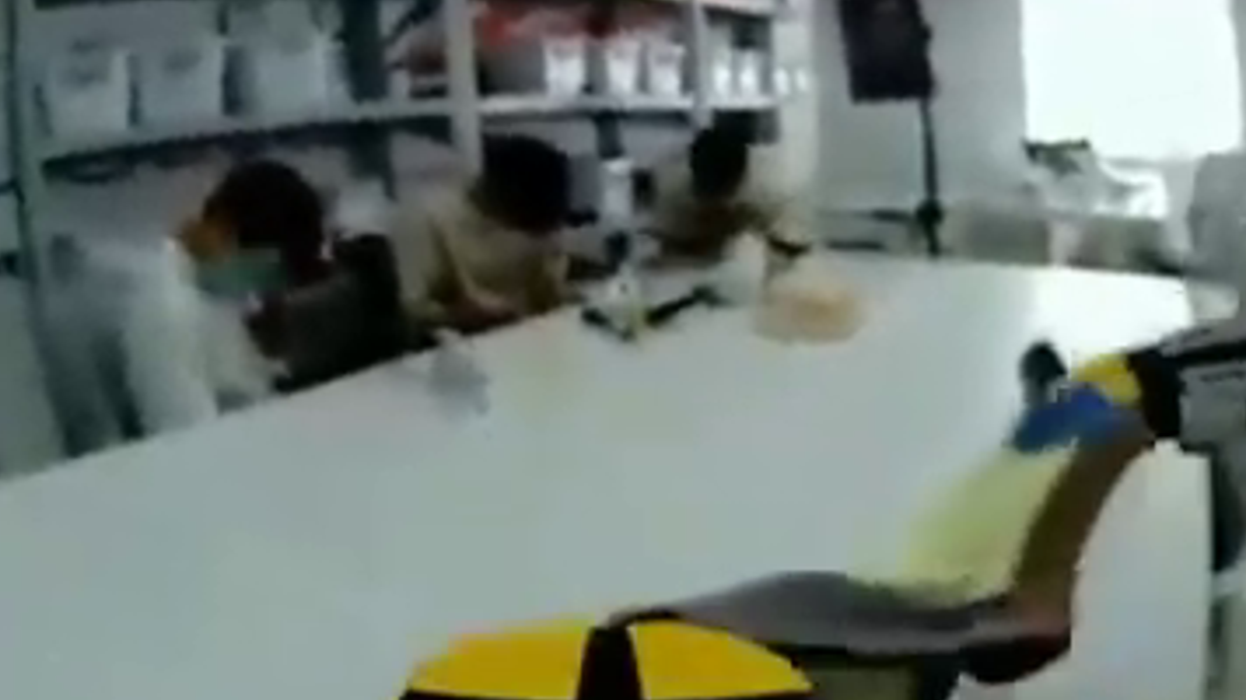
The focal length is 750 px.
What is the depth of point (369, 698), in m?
0.460
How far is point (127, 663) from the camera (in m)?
0.470
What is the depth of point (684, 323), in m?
1.400
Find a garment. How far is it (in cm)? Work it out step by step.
Location: (463, 264)
Edge pixels: (395, 261), (562, 245)
Size in pixels = sqrt((562 - 395)**2 + (261 - 245)**2) = 168 px
True size ~ 47.0 cm
Depth = focal length * true size / size in pixels = 750 * 47.0 / 168 = 209.8 cm
